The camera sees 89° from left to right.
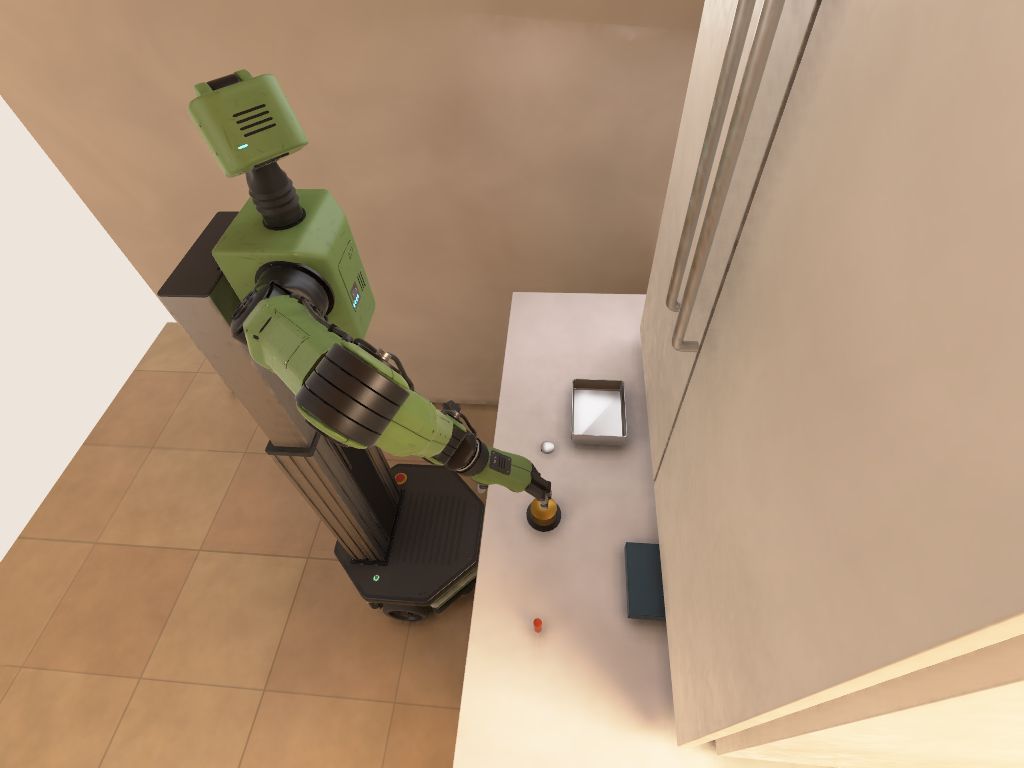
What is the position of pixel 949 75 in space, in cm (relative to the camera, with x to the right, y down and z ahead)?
(24.1, -17.0, 28.7)

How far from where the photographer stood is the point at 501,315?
1.984m

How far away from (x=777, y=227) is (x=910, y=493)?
30.3 cm

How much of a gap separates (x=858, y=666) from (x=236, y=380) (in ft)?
3.404

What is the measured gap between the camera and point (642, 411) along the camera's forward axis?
129.4 cm

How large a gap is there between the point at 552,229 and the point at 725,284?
1.066 metres

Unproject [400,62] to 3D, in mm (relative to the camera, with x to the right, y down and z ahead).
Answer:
(-282, -812, 1317)

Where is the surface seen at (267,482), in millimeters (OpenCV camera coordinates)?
(-1056, 425, 2252)

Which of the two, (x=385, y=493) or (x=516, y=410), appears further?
(x=385, y=493)

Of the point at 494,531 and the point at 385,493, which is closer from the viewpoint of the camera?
the point at 494,531

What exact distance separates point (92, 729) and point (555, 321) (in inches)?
78.97

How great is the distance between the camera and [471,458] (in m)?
0.825

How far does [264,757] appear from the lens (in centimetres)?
163.9

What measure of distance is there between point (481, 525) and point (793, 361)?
1.490 metres

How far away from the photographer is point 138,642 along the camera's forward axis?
187.2cm

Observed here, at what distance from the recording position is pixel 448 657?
179.0 cm

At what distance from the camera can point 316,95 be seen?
1.399 meters

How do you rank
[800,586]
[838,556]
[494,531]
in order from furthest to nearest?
[494,531] → [800,586] → [838,556]

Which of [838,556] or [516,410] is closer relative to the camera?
[838,556]

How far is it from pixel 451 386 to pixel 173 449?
130.5 centimetres

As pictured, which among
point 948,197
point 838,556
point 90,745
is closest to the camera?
point 948,197

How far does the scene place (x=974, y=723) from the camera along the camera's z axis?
423 mm

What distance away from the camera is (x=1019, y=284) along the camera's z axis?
238mm
